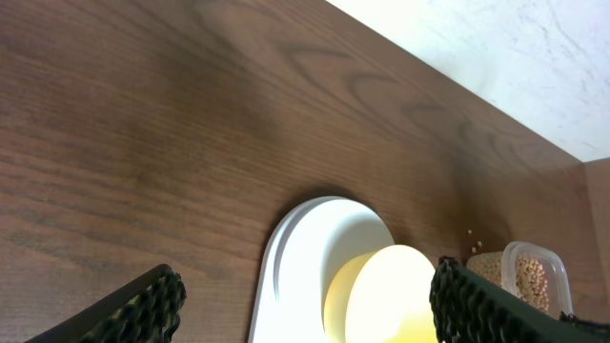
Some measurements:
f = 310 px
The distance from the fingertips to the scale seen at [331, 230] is 8 inches.
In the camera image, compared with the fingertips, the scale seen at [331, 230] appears higher.
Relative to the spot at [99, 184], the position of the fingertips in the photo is lower.
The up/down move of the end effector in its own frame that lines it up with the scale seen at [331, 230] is 4 inches down.
